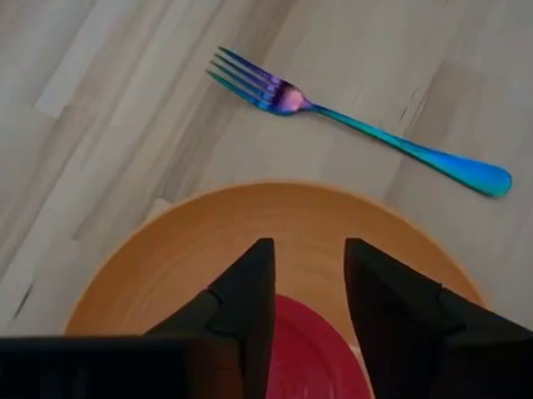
1. tool tip to the cup at (310, 359), distance please
Give it in centimeters. Roughly is fine. Don't use digits.
Fourteen centimetres.
